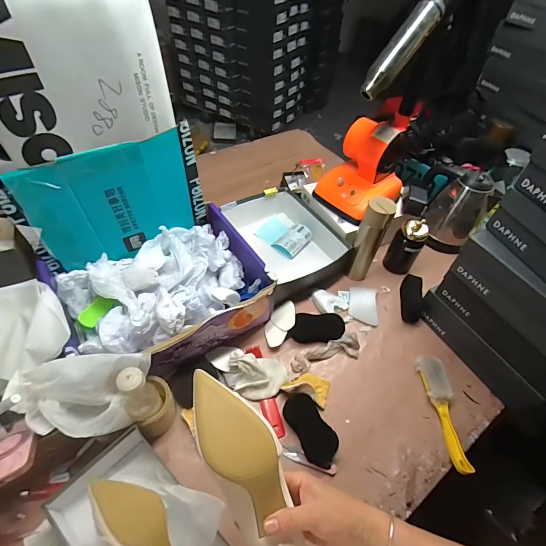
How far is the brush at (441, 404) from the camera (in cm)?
69.9
